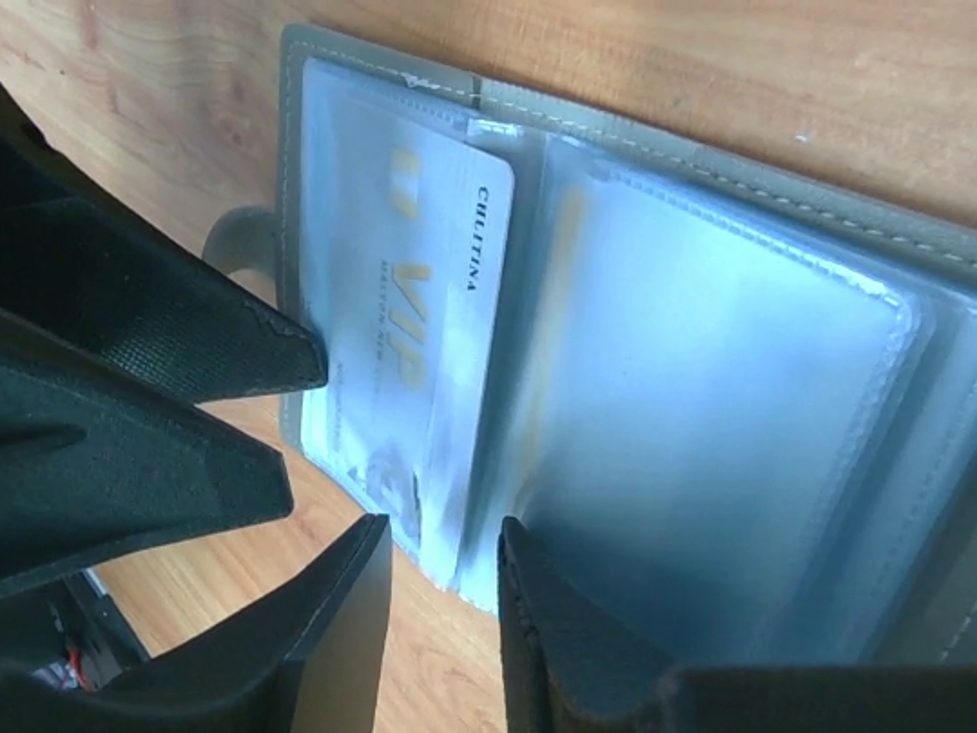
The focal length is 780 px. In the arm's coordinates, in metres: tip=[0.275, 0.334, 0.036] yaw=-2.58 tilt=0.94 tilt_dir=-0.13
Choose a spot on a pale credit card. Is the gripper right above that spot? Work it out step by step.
Pale credit card: at (405, 191)
Where the gripper would land: (472, 519)
Gap right in the picture: about -0.016 m
Gap up in the picture: about 0.062 m
Picture right, in the arm's axes = (cos(yaw), sin(yaw)) = (cos(-2.58), sin(-2.58)) = (-0.846, -0.533)
Picture up, in the arm's axes = (-sin(yaw), cos(yaw)) = (0.533, -0.846)
Move = gap right * picture right + gap up * picture up = -0.016 * (-0.846, -0.533) + 0.062 * (0.533, -0.846) = (0.047, -0.044) m
Target = tip + move = (0.275, 0.334) + (0.047, -0.044) = (0.322, 0.290) m
Distance to move = sqrt(0.047^2 + (-0.044)^2) = 0.064 m
Lined up (within 0.02 m)? 0.064 >= 0.02, so no
